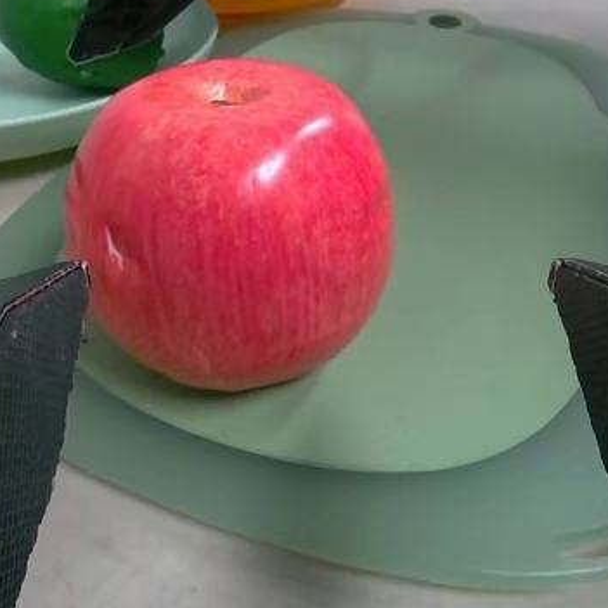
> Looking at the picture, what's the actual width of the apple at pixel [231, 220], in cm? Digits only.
7.2
